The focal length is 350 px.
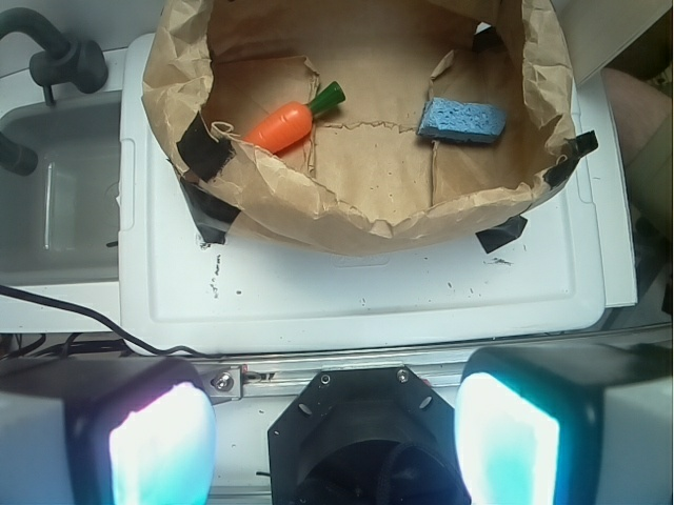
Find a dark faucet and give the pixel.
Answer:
(53,62)

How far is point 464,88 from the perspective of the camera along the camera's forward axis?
0.968 ft

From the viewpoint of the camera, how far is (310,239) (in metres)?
0.19

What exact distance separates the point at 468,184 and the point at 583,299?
0.453 feet

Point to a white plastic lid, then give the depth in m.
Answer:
(370, 295), 0.286 m

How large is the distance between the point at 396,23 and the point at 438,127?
0.11 meters

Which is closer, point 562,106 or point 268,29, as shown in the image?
point 562,106

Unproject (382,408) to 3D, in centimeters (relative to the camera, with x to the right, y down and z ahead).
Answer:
(4.5, 10.8, 24.6)

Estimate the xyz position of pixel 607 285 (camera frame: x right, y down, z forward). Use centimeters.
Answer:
(24.6, 2.4, 28.1)

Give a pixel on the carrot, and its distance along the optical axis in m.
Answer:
[288, 122], 0.280 m

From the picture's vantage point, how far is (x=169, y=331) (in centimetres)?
28.8

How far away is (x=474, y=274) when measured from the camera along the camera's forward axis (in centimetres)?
28.6

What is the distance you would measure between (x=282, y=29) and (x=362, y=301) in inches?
9.49

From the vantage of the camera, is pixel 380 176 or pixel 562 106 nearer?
pixel 562 106

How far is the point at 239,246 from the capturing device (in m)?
0.29

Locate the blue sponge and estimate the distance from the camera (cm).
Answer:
(462, 119), 27.1 cm

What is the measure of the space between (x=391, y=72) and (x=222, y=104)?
0.496 ft

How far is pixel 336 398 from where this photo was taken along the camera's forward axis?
26.6 cm

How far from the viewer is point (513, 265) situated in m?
0.28

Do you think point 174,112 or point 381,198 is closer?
point 174,112

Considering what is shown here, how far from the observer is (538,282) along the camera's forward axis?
0.927 ft
